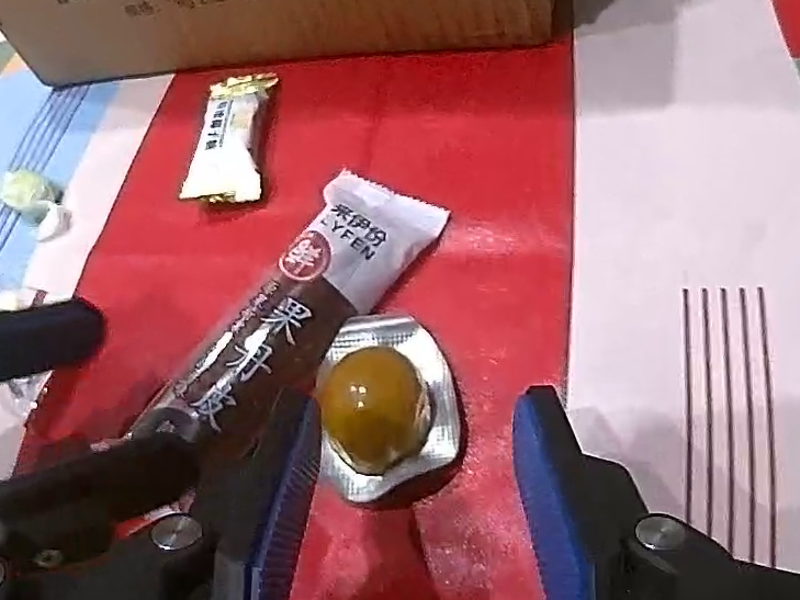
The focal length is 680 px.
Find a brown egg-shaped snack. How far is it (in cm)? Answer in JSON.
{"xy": [372, 399], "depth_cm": 14.2}
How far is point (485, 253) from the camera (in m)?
0.174
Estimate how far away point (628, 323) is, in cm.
15.2
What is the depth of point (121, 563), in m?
0.070
